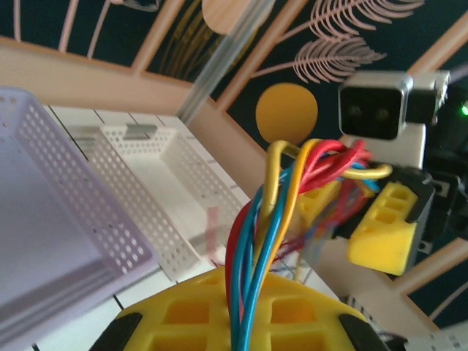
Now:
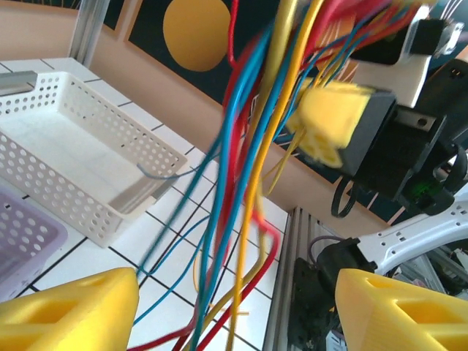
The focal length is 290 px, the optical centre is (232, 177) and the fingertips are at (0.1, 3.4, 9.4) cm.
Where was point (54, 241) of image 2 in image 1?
[146, 262]
